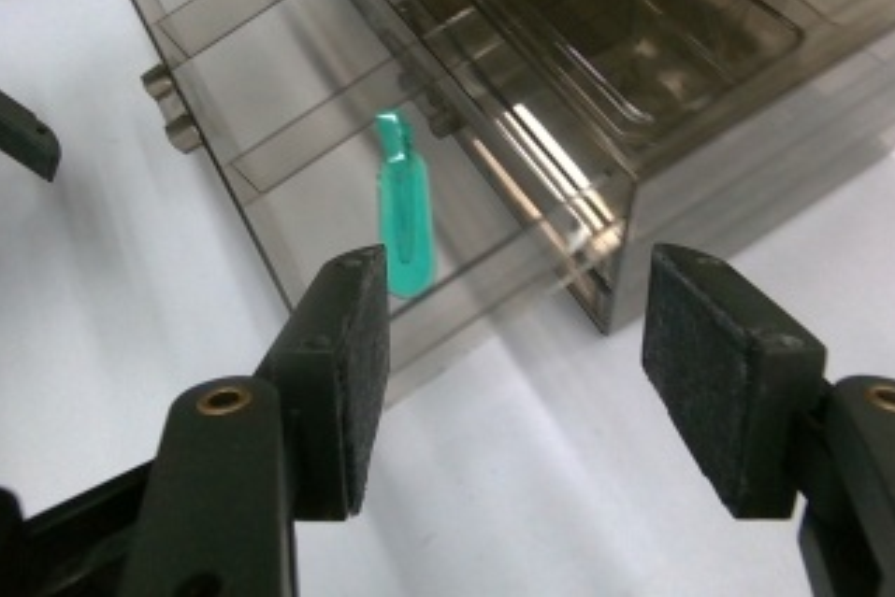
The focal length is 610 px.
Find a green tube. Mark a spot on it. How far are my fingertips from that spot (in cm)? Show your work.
Where the fingertips would meet: at (518, 307), depth: about 11.2 cm
Green tube: at (405, 211), depth: about 16.8 cm
Forward = object depth - fingertip depth = 16.8 - 11.2 = 5.6 cm
Right of the fingertips: about -2.6 cm
Down from the fingertips: about -2.2 cm
Straight-line distance = sqrt(forward^2 + right^2 + down^2) = sqrt(5.6^2 + (-2.6)^2 + (-2.2)^2) = 6.6 cm
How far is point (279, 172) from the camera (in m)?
0.182
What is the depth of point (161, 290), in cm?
25.7
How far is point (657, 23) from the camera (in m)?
0.267
